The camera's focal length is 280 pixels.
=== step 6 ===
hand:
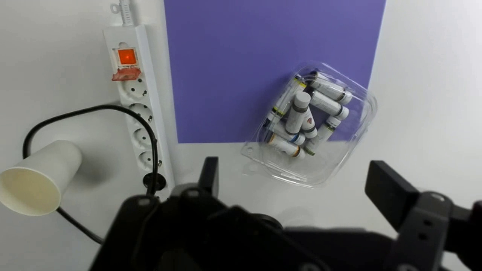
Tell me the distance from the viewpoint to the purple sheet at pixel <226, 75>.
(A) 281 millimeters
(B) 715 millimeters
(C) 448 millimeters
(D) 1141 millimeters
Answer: (C)
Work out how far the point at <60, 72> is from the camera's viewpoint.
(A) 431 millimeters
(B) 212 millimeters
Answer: (A)
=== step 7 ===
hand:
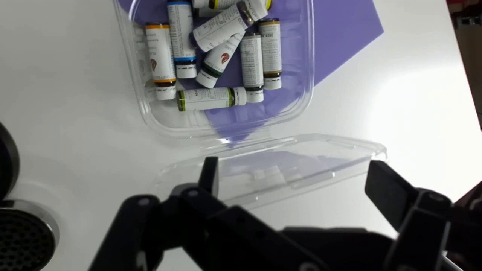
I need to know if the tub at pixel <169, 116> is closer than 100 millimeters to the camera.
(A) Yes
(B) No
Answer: (B)
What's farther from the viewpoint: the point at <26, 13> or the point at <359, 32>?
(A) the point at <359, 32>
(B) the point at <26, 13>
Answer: (A)
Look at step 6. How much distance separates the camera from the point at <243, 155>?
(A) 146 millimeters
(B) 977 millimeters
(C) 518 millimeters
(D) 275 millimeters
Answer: (C)
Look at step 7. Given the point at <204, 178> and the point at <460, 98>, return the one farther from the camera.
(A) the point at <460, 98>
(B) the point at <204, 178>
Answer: (A)
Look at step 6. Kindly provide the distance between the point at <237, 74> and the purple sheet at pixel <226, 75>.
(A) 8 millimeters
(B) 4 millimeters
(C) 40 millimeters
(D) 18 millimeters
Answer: (D)
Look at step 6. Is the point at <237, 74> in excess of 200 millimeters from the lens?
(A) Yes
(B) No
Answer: (A)
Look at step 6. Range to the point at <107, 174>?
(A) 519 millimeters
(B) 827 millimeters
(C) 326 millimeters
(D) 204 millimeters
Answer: (A)
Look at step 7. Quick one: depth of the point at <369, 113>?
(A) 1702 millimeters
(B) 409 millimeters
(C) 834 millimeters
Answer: (B)
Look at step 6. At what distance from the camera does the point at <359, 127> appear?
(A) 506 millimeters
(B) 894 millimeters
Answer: (A)
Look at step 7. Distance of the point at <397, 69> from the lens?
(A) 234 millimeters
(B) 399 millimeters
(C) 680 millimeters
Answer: (B)
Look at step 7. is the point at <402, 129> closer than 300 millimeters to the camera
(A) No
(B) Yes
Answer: (A)
